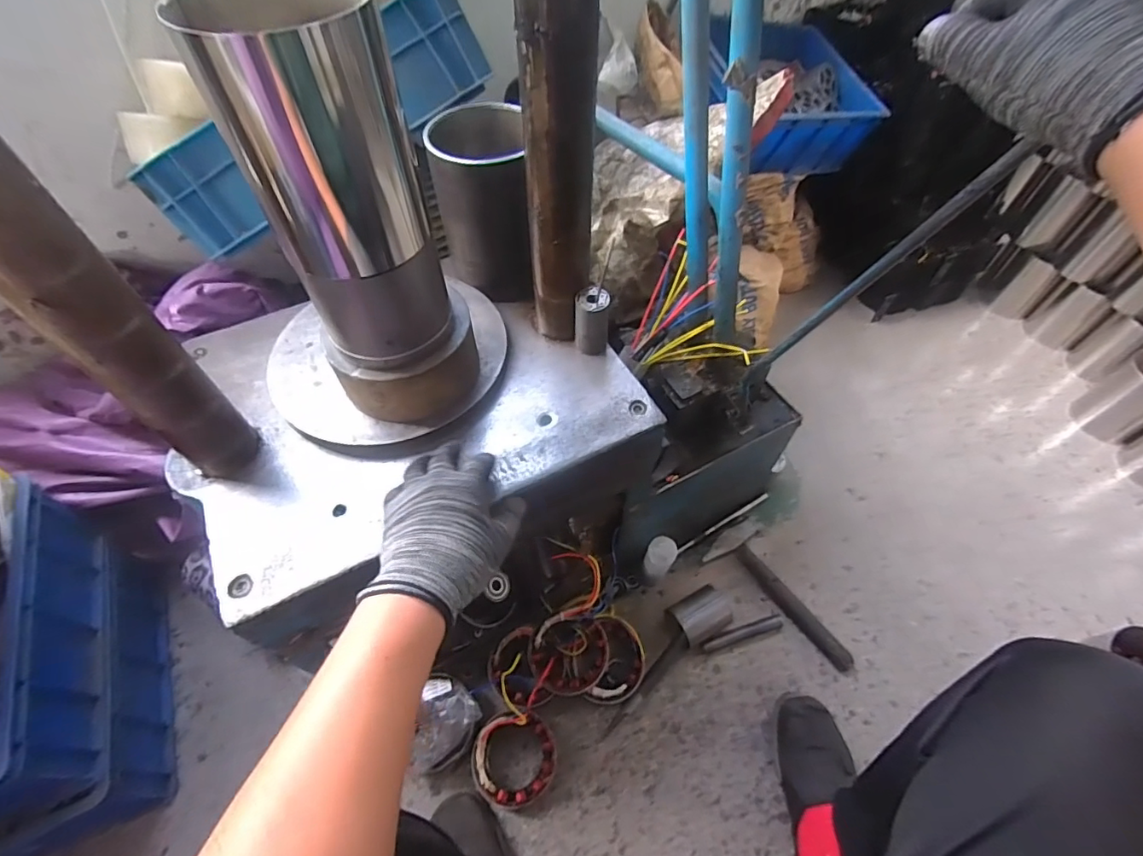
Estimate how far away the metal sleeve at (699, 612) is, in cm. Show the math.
Endpoints: (673, 627), (722, 592)
Physical size ≈ 9.6 cm
Size in pixels = √((722 − 673)² + (627 − 592)²) = 60 px
Focal length ≈ 520 px
Distance = focal length × physical size ÷ size in pixels = 520 × 9.6 ÷ 60 = 83.2 cm
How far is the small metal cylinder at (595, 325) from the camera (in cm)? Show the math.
Endpoints: (595, 285), (591, 356)
Physical size ≈ 8.1 cm
Size in pixels = √((595 − 591)² + (356 − 285)²) = 71 px
Distance = focal length × physical size ÷ size in pixels = 520 × 8.1 ÷ 71 = 59.3 cm
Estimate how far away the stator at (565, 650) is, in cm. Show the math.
Endpoints: (569, 616), (569, 697)
Physical size ≈ 12.0 cm
Size in pixels = 697 − 616 = 81 px
Distance = focal length × physical size ÷ size in pixels = 520 × 12.0 ÷ 81 = 77.0 cm
